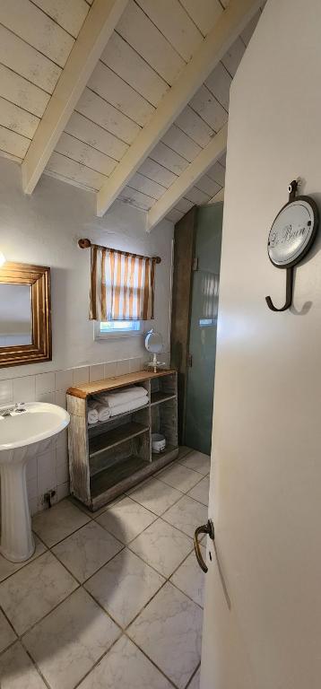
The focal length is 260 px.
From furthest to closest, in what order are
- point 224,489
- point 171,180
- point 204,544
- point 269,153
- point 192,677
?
point 171,180
point 204,544
point 192,677
point 224,489
point 269,153

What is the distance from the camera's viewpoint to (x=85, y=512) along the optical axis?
185cm

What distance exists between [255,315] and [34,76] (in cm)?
156

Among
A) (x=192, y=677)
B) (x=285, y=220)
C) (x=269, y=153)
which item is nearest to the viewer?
(x=285, y=220)

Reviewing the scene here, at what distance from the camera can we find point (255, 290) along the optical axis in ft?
1.69

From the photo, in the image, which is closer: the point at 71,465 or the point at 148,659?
the point at 148,659

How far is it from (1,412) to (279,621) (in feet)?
5.16

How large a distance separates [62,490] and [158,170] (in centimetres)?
249

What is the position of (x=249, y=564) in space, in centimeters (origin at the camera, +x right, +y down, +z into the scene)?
(17, 41, 48)

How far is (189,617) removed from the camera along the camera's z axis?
4.04 ft

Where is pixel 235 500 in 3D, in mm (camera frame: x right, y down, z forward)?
(162, 337, 567)

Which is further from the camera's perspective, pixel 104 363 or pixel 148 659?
pixel 104 363

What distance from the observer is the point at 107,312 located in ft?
6.79

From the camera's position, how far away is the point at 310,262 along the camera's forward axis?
0.35 m

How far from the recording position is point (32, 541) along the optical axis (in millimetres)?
1558

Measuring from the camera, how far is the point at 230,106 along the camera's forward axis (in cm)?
72

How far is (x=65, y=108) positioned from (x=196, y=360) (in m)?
2.04

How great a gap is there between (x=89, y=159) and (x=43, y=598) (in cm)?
247

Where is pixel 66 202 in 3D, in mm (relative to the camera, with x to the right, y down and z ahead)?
(-634, -961, 1770)

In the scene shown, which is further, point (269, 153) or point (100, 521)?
point (100, 521)

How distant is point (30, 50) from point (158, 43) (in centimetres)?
58

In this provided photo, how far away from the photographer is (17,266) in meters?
1.54

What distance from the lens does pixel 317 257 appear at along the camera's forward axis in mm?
335
